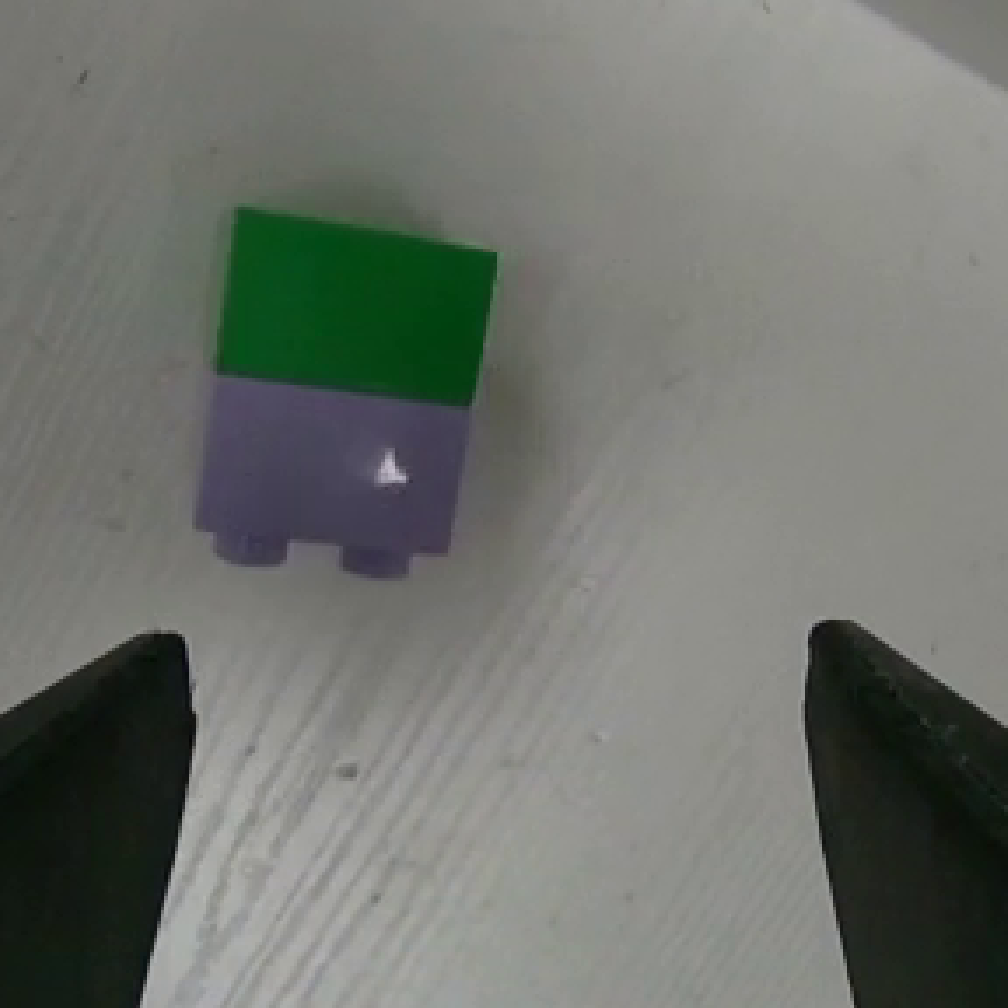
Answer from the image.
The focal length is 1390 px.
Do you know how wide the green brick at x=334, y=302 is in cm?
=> 1.8 centimeters
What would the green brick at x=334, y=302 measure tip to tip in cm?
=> 3.0 centimeters
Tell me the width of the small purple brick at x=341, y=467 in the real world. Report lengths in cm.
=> 1.8 centimeters
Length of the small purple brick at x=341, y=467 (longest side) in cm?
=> 3.0 centimeters
